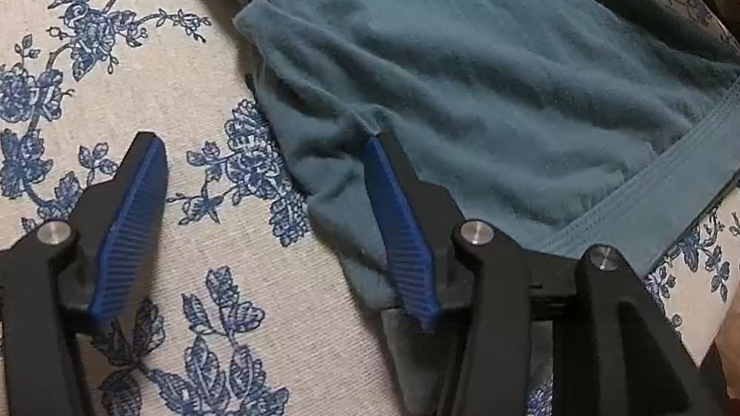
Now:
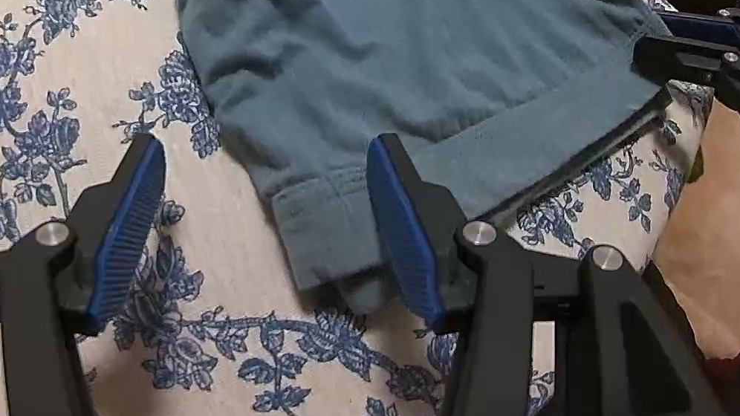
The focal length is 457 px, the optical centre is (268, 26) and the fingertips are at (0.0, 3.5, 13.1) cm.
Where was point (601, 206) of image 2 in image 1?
[690, 278]
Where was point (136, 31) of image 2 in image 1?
[192, 70]
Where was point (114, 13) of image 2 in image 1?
[164, 44]
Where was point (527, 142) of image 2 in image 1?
[642, 219]
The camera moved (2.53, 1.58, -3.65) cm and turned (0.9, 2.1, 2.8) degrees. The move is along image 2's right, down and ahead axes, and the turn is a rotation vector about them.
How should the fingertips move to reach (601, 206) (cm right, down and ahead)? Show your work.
In image 1: (690, 278)
Lens distortion: too large to triangulate
Depth ≈ 13.0 cm
Right of the camera ≈ 12.7 cm
Down from the camera ≈ 6.9 cm
From the fingertips = (right, down, depth) - fingertips = (12.7, 6.9, 13.0) - (0.0, 3.5, 13.1) = (12.7, 3.4, -0.1) cm
Between the fingers? no
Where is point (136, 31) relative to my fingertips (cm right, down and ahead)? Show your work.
In image 1: (192, 70)
Lens distortion: small
Without the rotation = (192, 70) rotated by (-0.9, -2.1, -2.8) degrees = (177, 82)
Shift in y = 82 - 31 = 51 px
Pixels from centre = 82 - 26 = 56 px
Depth = (focal length × move down - pixels from centre × move ahead) / shift = (457 × 1.58 - 56 × (-3.65)) / 51 = (722.06 - (-204.4)) / 51 = 926.46 / 51 = 18.2 cm
Right of the camera = (x - centre x) × depth / focal length = (136 - 268) × 18.2 / 457 = -5.3 cm
Down from the camera = (y - centre y) × depth / focal length = (31 - 26) × 18.2 / 457 = 0.2 cm
From the fingertips = (right, down, depth) - fingertips = (-5.3, 0.2, 18.2) - (0.0, 3.5, 13.1) = (-5.3, -3.3, 5.1) cm
Between the fingers? no
